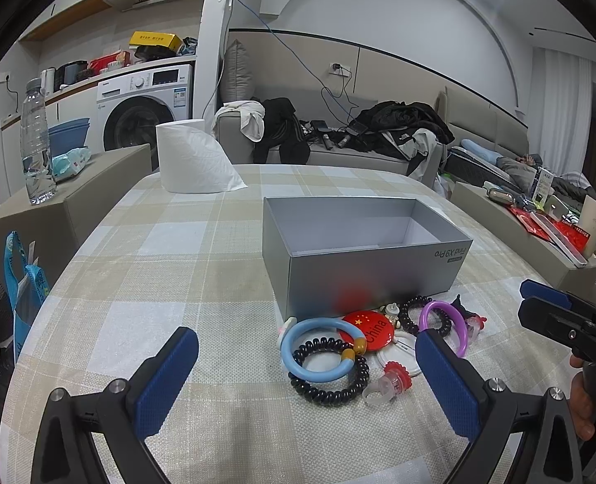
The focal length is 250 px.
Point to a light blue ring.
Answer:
(305, 352)

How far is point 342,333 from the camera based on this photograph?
6.82 inches

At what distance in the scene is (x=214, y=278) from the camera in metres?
0.219

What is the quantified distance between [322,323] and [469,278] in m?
0.205

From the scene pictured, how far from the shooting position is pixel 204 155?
38.0cm

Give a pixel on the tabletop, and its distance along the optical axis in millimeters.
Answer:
(181,268), 227 millimeters

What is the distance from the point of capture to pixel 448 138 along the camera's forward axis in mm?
1407

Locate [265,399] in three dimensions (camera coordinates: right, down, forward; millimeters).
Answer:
(-20, 92, 129)

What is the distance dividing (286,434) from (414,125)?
5.382 feet

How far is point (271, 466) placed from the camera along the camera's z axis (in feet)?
0.305

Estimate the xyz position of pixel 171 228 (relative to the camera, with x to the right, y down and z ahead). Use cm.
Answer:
(-15.8, -1.9, 28.9)

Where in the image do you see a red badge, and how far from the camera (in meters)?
(371,330), 0.173 meters

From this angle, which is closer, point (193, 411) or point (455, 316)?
point (193, 411)

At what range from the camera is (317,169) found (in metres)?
0.571

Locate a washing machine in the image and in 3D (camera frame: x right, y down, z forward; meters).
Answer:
[144,111], at (-0.813, -0.710, 1.044)

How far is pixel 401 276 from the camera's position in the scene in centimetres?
18.9

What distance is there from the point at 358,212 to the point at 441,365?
7.96 inches

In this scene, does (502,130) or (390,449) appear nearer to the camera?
(390,449)

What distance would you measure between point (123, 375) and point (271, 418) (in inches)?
4.02

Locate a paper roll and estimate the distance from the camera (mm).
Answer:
[190,160], 370 mm

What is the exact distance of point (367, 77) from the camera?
65.41 inches

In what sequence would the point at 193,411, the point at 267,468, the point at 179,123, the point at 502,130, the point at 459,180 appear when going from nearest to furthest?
1. the point at 267,468
2. the point at 193,411
3. the point at 179,123
4. the point at 459,180
5. the point at 502,130

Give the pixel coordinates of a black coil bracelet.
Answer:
(330, 385)
